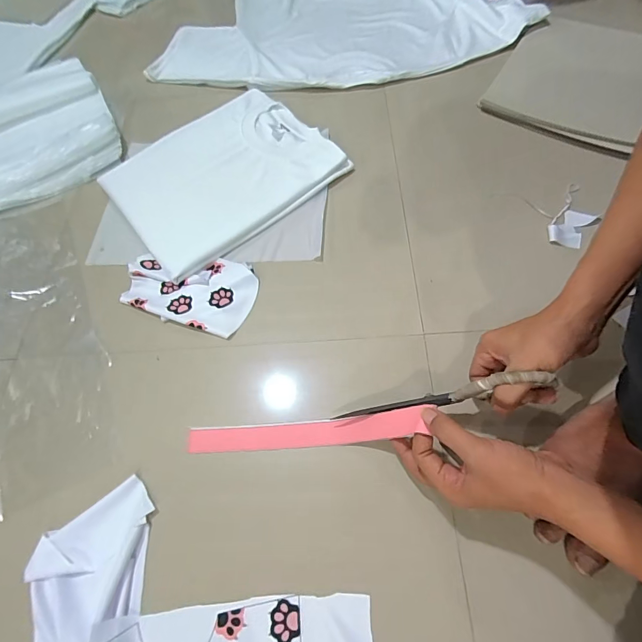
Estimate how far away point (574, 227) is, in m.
0.59
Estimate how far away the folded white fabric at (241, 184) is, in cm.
69.2
